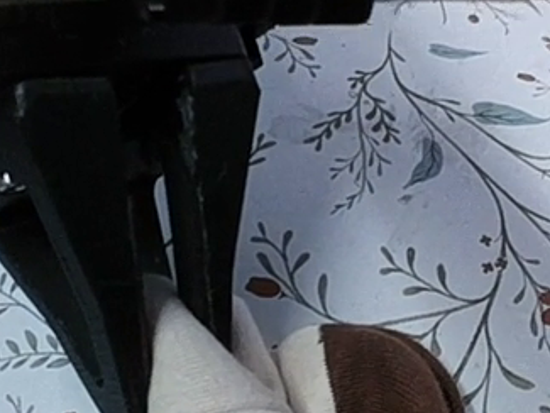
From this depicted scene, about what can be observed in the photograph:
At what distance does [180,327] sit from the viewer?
0.119 meters

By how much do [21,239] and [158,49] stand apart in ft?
0.189

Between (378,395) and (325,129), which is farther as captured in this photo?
(325,129)

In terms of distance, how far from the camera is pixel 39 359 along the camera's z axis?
162mm

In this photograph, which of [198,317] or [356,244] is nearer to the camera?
[198,317]

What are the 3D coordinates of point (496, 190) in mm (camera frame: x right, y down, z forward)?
(76, -6, 189)

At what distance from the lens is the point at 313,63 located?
0.245 meters

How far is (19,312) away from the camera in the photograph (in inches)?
6.85

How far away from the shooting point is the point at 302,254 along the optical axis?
0.179 m

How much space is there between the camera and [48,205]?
96 mm

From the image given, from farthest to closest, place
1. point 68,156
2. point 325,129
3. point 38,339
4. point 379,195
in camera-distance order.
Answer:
1. point 325,129
2. point 379,195
3. point 38,339
4. point 68,156

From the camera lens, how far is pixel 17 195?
12.3 cm

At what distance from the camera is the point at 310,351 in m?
0.138

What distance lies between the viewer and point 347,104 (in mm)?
225

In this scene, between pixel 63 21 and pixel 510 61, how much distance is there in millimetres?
201

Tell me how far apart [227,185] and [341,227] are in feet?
0.232

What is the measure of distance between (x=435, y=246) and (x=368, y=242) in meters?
0.021

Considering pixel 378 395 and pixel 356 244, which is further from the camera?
pixel 356 244

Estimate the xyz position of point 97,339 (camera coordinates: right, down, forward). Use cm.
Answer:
(-3.5, 2.6, 10.8)

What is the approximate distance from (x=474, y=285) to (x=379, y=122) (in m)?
0.077

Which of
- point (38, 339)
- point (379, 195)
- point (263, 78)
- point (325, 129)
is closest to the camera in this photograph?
point (38, 339)

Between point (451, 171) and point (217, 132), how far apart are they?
107mm

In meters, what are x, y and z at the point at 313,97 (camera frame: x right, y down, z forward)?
(0.016, -0.044, 0.230)
